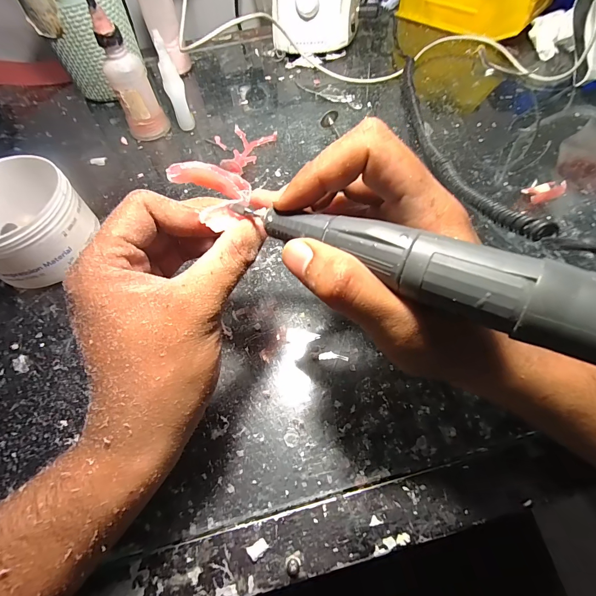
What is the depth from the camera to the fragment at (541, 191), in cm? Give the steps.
Opposite edges: (520, 192), (567, 186)
Actual span parallel to the image plane ≈ 4.1 cm
Span in pixels = √((567 - 520)² + (192 - 186)²) = 47 px
Focal length ≈ 340 px
Depth = focal length × actual span / span in pixels = 340 × 4.1 / 47 = 29.7 cm
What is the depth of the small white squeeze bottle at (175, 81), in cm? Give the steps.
Opposite edges: (151, 32), (192, 130)
Actual span parallel to the image plane ≈ 10.9 cm
Span in pixels = √((192 - 151)² + (130 - 32)²) = 106 px
Depth = focal length × actual span / span in pixels = 340 × 10.9 / 106 = 35.0 cm
